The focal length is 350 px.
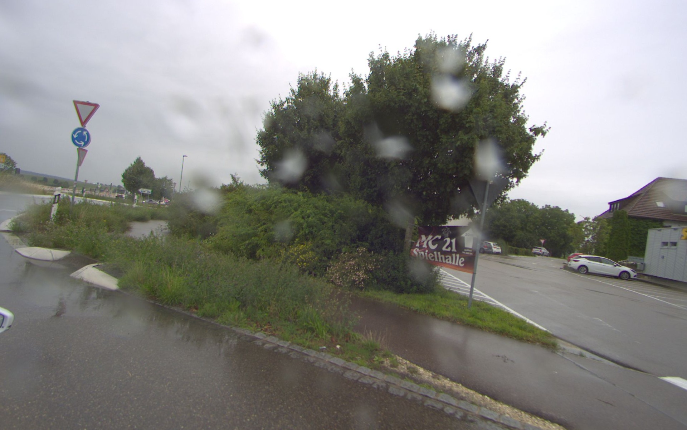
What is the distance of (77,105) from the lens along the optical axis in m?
10.7

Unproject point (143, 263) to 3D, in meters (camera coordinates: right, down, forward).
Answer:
(-3.38, 0.63, 5.93)

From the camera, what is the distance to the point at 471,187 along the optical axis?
8.28m

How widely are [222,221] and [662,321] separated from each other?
42.6ft

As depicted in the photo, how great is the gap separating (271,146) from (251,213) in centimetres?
233

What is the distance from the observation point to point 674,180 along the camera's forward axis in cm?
4547

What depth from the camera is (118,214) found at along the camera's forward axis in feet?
49.0

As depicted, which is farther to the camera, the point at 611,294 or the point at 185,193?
the point at 185,193

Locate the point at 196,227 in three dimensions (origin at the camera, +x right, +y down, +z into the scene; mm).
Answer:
(-5551, 91, 13213)

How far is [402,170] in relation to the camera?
7789 mm

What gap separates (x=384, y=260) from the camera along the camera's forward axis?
9163 mm

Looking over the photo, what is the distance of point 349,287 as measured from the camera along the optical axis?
26.9ft

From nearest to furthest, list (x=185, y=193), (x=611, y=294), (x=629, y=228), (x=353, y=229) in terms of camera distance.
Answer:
(x=353, y=229) → (x=611, y=294) → (x=185, y=193) → (x=629, y=228)

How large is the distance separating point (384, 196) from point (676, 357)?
5.94m

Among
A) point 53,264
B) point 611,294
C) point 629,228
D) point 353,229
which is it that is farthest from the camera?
point 629,228

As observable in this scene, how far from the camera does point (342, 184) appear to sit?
13.0 meters

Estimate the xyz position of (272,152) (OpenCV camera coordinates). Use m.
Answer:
(-2.53, -2.42, 12.32)

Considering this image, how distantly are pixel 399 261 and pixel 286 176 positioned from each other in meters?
5.94

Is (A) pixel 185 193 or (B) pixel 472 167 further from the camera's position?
(A) pixel 185 193

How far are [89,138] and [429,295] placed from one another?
10.9 meters

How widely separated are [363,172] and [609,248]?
121 feet

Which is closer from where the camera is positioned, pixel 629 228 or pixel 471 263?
pixel 471 263

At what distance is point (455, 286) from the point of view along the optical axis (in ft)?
32.3
